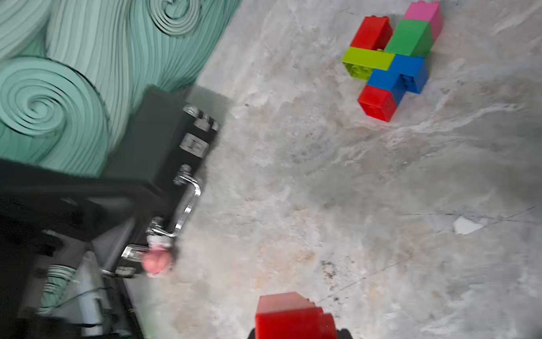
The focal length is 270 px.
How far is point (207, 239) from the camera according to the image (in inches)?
16.74

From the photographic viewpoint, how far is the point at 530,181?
205 millimetres

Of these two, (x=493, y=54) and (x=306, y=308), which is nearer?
(x=306, y=308)

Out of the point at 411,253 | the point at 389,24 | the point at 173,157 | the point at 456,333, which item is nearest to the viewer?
the point at 456,333

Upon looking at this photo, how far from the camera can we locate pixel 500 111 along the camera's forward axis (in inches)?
9.28

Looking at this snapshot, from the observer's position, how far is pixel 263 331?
0.073 metres

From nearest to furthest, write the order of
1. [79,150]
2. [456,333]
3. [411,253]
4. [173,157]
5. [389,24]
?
[456,333], [411,253], [389,24], [173,157], [79,150]

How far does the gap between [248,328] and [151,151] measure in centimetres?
31.9

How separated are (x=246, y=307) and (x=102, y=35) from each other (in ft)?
1.751

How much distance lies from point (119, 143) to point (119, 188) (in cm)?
57.1

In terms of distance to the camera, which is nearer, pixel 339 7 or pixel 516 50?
pixel 516 50

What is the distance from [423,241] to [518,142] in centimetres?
11.4

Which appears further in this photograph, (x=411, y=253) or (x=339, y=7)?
(x=339, y=7)

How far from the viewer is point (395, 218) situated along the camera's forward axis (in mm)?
261

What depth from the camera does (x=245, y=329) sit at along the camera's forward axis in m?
0.327

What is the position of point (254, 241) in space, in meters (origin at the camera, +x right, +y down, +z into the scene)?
(-0.020, 0.093, 0.365)

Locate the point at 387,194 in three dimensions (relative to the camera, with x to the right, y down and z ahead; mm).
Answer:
(126, 25, 275)

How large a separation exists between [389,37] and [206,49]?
0.466 meters

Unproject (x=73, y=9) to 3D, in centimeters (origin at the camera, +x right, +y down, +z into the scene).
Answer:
(-33.9, -25.5, 52.0)

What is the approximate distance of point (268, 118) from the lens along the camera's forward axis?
1.412 feet

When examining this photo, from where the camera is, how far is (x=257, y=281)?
1.118ft

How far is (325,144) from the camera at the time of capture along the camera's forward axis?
0.346 meters

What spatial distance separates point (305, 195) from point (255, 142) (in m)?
0.132
